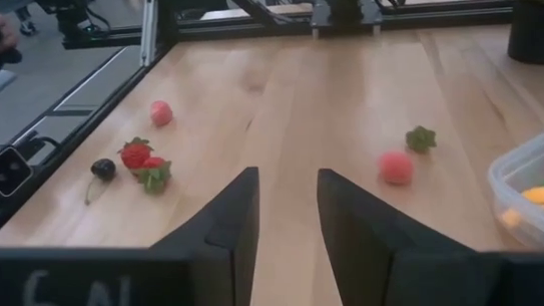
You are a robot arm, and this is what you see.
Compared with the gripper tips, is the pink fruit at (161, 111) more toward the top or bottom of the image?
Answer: Top.
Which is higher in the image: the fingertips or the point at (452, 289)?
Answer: The fingertips.
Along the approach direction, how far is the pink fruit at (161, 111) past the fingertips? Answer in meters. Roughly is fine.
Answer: Roughly 0.33 meters.
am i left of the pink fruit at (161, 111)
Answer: No.
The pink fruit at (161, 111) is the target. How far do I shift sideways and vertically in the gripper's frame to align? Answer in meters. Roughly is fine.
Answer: 0.14 meters left, then 0.07 meters down.
